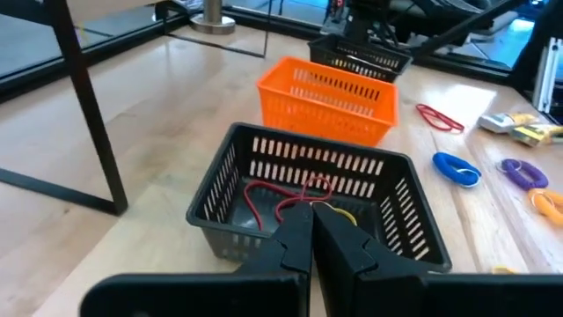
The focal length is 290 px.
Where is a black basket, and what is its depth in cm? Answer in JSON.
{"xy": [331, 56], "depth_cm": 44.6}
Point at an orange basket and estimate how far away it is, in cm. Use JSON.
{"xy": [335, 117], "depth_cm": 29.7}
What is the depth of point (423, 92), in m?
0.525
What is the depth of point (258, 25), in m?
0.677
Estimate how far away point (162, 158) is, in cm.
28.1
